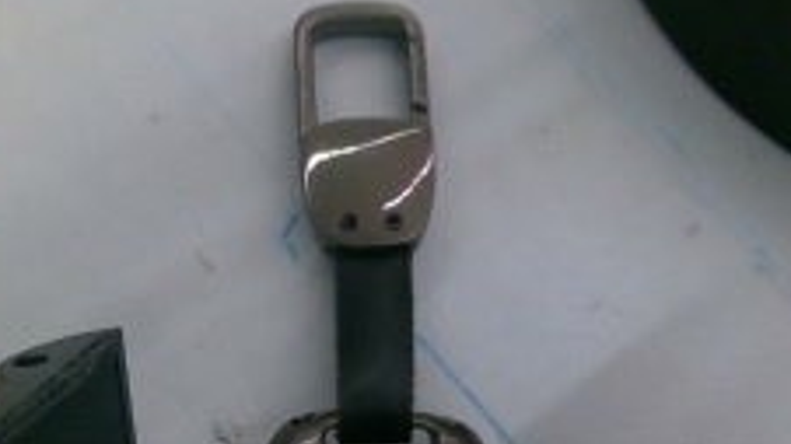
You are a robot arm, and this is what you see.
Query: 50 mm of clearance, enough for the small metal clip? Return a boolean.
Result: true
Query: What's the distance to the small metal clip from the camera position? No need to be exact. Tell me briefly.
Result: The z-distance from the camera to the small metal clip is 118 mm.
